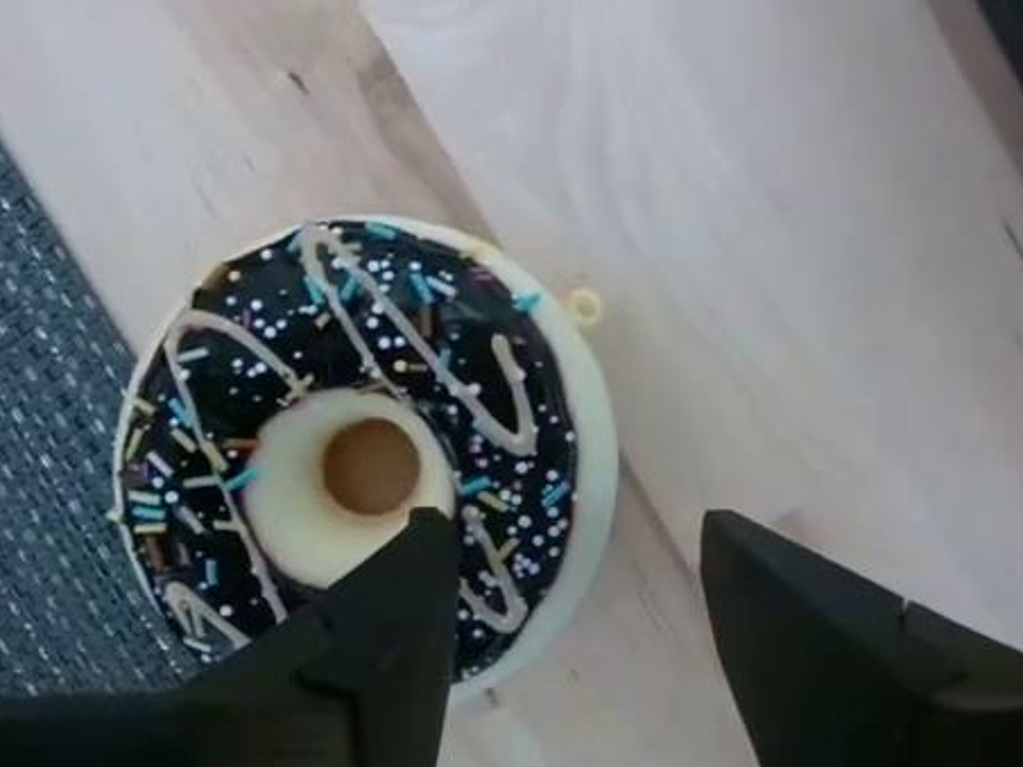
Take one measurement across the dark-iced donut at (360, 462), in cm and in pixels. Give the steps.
Actual span ≈ 7.8 cm
Opposite edges: (123, 415), (614, 480)
Span in pixels = √((614 − 123)² + (480 − 415)²) = 495 px
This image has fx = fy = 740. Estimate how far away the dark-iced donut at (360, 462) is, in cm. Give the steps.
Depth = focal length × actual span / span in pixels = 740 × 7.8 / 495 = 11.7 cm
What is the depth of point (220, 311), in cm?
11.2
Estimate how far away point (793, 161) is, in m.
0.14
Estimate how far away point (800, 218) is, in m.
0.14
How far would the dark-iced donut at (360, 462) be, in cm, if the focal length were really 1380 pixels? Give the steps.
Depth = focal length × actual span / span in pixels = 1380 × 7.8 / 495 = 21.7 cm
